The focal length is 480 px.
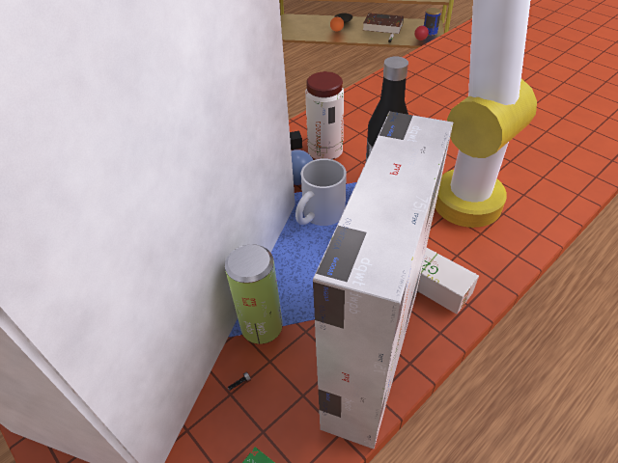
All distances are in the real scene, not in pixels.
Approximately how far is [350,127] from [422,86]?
0.208 metres

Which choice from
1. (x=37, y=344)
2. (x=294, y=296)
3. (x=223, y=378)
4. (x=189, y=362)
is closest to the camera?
(x=37, y=344)

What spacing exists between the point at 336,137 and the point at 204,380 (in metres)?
0.441

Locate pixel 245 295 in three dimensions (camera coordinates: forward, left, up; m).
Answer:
(0.522, 0.068, -0.069)

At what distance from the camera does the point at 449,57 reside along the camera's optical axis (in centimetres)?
107.3

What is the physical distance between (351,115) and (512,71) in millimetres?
398

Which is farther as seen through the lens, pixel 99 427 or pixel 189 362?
pixel 189 362

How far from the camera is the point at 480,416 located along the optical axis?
3.733 feet

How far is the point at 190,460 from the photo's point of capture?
0.511 metres

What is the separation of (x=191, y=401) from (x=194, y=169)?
0.271 meters

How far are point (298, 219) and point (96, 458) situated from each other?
0.375 meters

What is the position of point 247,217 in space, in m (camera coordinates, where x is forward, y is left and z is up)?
(0.587, 0.074, 0.017)

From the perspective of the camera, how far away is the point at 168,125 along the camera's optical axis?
0.384 metres

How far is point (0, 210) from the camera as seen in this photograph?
9.97 inches

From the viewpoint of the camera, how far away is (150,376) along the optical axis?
44.2cm

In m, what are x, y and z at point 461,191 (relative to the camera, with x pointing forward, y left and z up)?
(0.708, -0.222, 0.059)

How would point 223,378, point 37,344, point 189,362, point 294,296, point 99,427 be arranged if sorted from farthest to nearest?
point 294,296, point 223,378, point 189,362, point 99,427, point 37,344

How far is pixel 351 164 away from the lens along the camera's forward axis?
83.4 cm

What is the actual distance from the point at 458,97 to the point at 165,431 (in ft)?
2.613

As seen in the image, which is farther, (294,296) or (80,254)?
(294,296)

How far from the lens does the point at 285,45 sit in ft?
7.982

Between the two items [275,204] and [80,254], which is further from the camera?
[275,204]

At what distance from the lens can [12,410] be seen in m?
0.444
